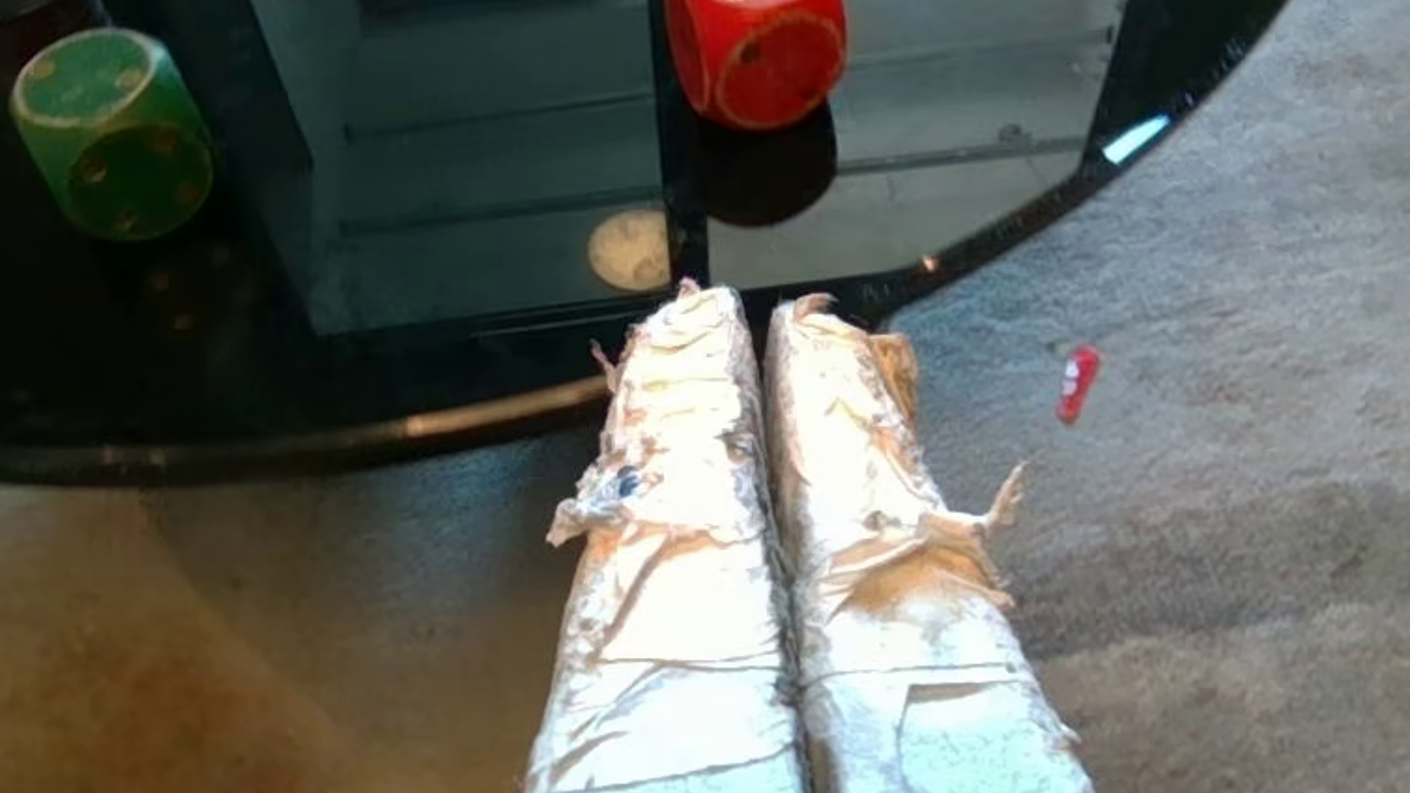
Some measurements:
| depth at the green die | 0.35 m. |
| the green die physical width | 0.05 m. |
